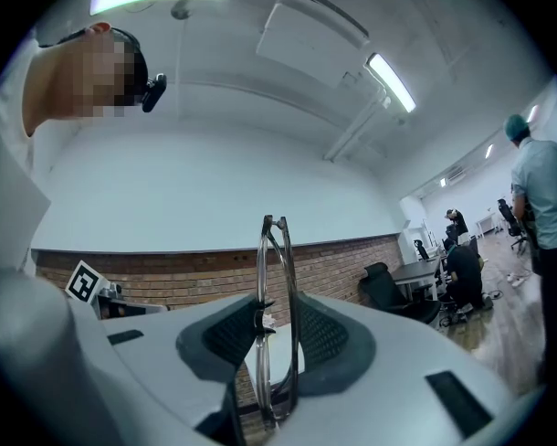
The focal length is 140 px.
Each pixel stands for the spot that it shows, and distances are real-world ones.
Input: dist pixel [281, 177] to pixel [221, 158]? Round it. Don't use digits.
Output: Sixty-six centimetres
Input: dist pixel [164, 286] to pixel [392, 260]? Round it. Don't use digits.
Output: Three hundred thirteen centimetres
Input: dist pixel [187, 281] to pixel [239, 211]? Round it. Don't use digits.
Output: Sixty-eight centimetres
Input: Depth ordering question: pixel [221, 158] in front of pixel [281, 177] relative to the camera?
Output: Yep
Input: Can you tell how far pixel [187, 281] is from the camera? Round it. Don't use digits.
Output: Eighty-seven centimetres
